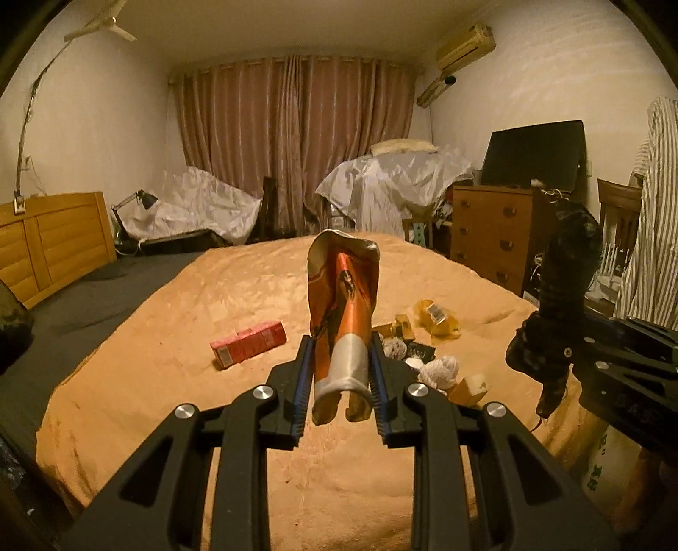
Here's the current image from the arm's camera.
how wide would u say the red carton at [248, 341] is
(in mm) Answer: About 48 mm.
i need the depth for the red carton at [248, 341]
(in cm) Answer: About 41.3 cm.
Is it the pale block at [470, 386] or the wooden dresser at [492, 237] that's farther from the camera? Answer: The wooden dresser.
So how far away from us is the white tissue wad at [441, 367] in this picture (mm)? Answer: About 312 mm.
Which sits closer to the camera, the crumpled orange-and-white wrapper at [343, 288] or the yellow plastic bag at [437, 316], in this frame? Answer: The crumpled orange-and-white wrapper.
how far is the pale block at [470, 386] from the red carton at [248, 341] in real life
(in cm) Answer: About 34.8 cm.
